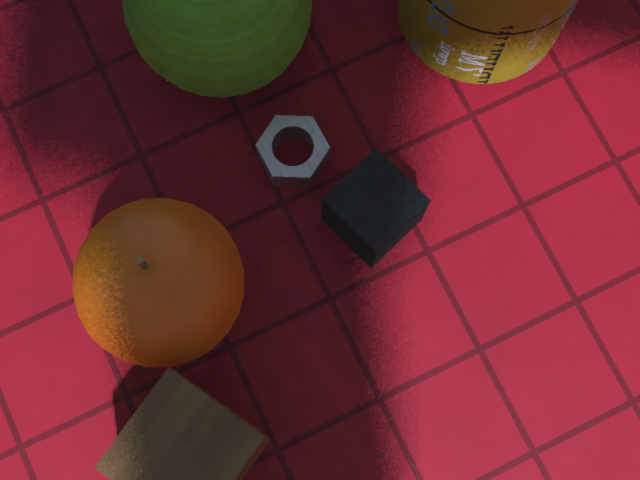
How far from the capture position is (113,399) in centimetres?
33.6

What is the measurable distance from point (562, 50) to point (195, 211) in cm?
17.4

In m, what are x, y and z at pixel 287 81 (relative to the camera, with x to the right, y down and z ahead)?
(-0.014, -0.067, 0.367)

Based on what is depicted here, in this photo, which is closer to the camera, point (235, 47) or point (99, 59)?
point (235, 47)

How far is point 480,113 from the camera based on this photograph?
364 mm

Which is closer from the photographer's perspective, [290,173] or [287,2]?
[287,2]

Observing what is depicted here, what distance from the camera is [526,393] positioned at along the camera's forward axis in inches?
13.27

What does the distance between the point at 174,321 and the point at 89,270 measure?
3.4cm

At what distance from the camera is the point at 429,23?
33.3 centimetres

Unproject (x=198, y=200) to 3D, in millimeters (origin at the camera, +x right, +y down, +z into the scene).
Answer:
(-49, -16, 355)

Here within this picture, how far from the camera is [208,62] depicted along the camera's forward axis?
316 mm

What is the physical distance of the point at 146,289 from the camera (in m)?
0.29

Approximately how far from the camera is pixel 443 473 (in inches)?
12.99

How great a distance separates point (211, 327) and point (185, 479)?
0.05 metres

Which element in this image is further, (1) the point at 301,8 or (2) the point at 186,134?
(2) the point at 186,134

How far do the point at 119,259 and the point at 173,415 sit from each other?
5.6 centimetres

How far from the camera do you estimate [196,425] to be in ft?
0.96

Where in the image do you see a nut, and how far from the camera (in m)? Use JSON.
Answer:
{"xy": [288, 131], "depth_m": 0.353}
